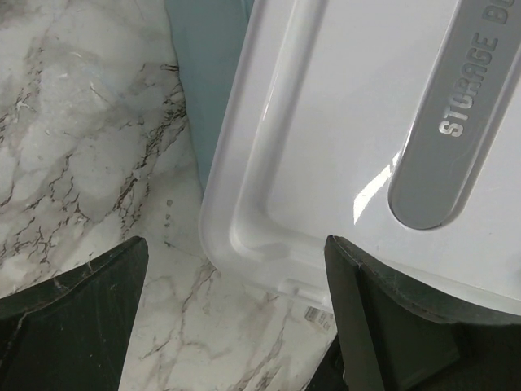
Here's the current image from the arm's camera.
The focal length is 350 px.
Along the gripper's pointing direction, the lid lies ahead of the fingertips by 2 inches.
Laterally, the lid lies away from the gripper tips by 3 inches right.
